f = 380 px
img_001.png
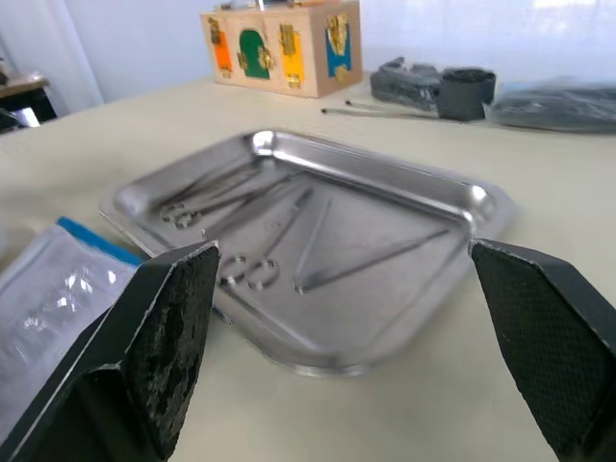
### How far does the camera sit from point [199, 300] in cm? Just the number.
8.4

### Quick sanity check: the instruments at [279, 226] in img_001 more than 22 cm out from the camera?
yep

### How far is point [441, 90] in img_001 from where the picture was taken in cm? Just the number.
46.6

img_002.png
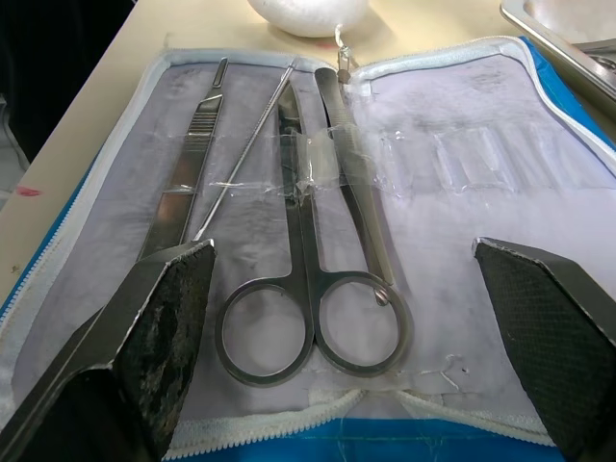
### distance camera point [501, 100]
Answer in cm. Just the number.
14.5

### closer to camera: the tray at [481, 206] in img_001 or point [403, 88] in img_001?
tray at [481, 206] in img_001

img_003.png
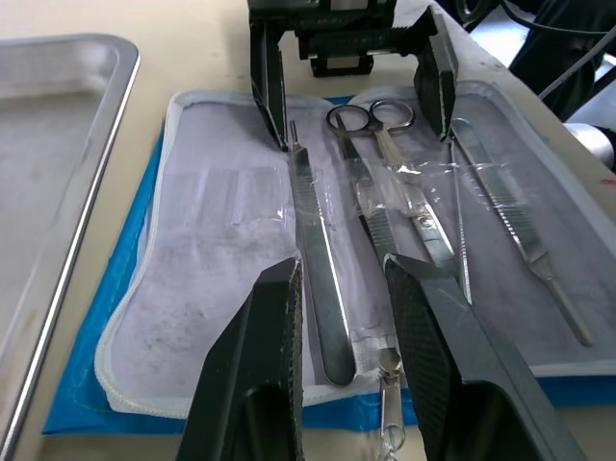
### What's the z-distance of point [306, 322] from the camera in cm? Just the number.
11.7

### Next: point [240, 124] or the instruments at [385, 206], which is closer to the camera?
instruments at [385, 206]

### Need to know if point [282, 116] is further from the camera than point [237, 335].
yep

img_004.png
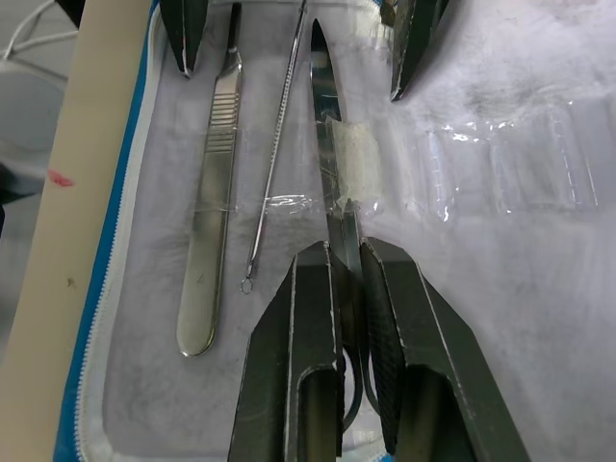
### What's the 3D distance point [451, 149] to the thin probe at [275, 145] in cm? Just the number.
5.8

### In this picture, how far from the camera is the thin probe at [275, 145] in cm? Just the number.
12.5

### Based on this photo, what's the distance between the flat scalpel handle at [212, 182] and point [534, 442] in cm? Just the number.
11.3

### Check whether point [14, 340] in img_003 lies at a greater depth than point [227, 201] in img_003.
nope

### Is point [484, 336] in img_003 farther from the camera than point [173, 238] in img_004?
nope

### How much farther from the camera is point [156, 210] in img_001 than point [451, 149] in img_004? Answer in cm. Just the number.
23.7

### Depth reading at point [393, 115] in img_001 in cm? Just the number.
51.1

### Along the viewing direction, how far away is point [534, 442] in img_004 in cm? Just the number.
9.1

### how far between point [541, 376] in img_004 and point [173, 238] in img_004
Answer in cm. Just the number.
11.0

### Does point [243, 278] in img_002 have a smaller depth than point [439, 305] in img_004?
nope

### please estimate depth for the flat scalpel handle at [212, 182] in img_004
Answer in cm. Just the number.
12.2

